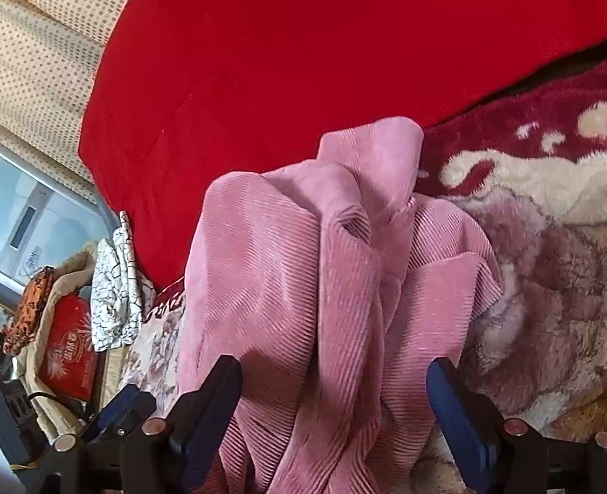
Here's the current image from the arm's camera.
In camera coordinates, the red box at (69, 355) has a depth of 75.3 cm.
The picture puts point (295, 451) at a depth of 11.0 cm.
Looking through the camera, point (299, 198) is about 16.2 cm away.
Measured from the camera, the farther of point (187, 255) and point (331, 93) is point (187, 255).
The actual distance between point (455, 152) and point (295, 451) is close to 22.0 cm.
Along the viewing axis, point (455, 152) lies beyond point (507, 156) by 4.0 cm.
Measured from the camera, point (363, 186) is 18.6 cm away.
